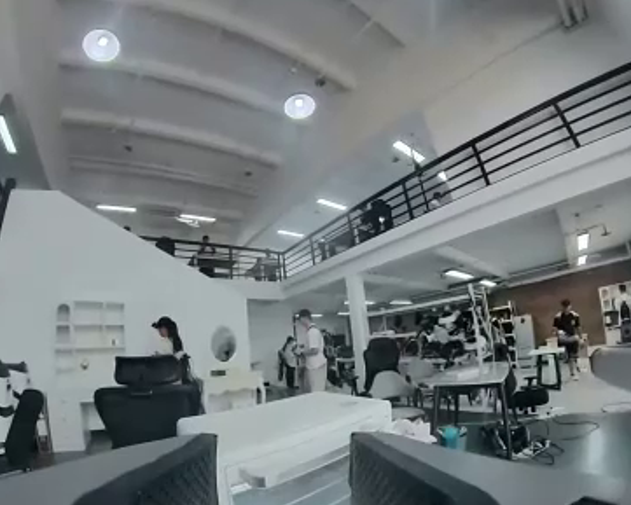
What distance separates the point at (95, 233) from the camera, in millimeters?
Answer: 3352 millimeters
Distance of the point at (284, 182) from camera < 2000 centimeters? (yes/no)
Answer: yes
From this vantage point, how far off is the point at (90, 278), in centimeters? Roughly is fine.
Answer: 307 centimeters
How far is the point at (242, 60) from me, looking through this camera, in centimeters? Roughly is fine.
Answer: 473 centimeters
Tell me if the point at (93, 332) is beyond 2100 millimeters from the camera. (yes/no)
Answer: yes
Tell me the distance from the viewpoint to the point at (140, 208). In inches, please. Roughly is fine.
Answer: 305 inches
